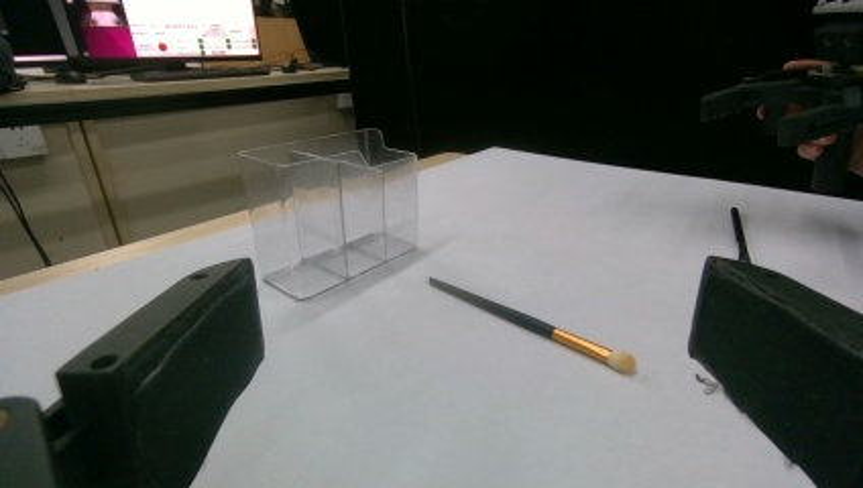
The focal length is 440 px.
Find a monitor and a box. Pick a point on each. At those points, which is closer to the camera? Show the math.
Monitor: at (161, 25), depth: about 152.5 cm
Box: at (332, 208), depth: about 31.3 cm
Depths: 31.3 < 152.5
Closer: box
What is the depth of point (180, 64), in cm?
161.3
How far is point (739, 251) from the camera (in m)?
0.384
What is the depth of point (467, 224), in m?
0.454
